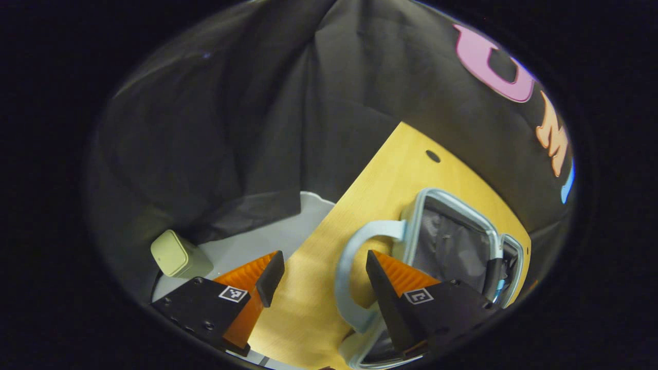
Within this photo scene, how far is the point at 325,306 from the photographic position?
13.7cm

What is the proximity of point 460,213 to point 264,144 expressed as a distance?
0.608 meters

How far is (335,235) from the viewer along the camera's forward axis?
196 mm

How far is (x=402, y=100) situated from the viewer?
1.344ft

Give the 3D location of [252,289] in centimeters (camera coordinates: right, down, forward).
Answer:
(-4.5, 6.7, 7.2)

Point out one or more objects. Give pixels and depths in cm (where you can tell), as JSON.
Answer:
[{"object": "suitcase", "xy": [452, 246], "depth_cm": 18.1}, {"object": "beige box", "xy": [172, 253]}]

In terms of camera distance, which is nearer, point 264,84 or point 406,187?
point 406,187

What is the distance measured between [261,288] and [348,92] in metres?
0.586

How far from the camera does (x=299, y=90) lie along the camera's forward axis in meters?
0.457

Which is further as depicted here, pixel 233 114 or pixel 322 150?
pixel 322 150

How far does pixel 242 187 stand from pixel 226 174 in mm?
116

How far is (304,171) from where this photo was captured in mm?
874

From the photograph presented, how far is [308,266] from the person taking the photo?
164 millimetres

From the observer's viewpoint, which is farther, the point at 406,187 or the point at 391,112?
the point at 391,112

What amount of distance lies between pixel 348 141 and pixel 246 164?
0.407 metres

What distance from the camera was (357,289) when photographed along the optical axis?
152mm

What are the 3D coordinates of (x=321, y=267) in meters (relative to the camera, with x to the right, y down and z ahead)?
(-0.008, 0.101, 0.167)

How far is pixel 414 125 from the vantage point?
0.457 meters
